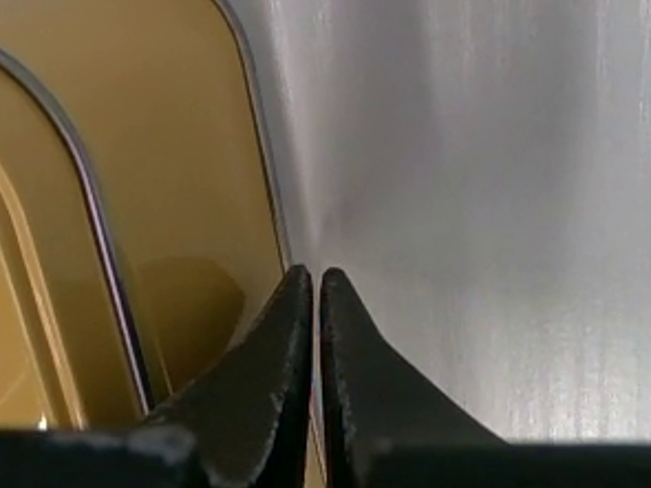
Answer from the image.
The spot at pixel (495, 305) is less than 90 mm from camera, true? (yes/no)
no
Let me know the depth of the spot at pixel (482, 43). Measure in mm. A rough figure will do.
128 mm
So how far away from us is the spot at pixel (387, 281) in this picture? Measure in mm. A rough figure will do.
156 mm
